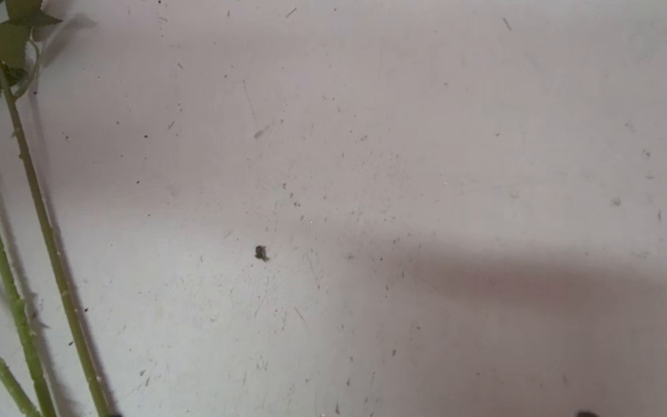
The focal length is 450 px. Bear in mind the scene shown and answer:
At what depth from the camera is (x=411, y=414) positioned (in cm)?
16.6

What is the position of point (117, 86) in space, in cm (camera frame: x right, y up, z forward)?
(-13.3, 7.1, 28.3)

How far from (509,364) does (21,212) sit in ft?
0.88

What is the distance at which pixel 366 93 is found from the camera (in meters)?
0.22

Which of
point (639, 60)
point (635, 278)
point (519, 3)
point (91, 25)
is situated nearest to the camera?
point (635, 278)

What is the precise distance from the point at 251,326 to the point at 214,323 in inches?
0.72

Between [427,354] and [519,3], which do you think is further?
[519,3]

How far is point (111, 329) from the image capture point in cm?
22.0

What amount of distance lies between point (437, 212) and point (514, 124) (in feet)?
0.16

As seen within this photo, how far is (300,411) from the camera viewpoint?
179 millimetres

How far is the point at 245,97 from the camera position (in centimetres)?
24.6

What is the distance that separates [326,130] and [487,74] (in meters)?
0.08

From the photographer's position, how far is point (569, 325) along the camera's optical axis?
0.520ft

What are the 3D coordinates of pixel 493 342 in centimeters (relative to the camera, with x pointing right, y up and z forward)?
(5.9, -4.5, 16.5)

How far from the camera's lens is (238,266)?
210mm

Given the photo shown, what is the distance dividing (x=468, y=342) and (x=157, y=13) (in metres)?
0.27

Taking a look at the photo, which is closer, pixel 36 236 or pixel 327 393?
pixel 327 393

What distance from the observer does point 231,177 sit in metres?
0.23

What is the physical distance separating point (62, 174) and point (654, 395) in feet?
0.98

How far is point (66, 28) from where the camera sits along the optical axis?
1.059ft

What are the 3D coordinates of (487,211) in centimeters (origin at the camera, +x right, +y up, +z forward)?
(6.3, -0.1, 18.2)

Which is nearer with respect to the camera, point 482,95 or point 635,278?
point 635,278

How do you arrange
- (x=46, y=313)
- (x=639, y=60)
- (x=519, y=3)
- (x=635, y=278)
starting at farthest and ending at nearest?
(x=46, y=313) → (x=519, y=3) → (x=639, y=60) → (x=635, y=278)
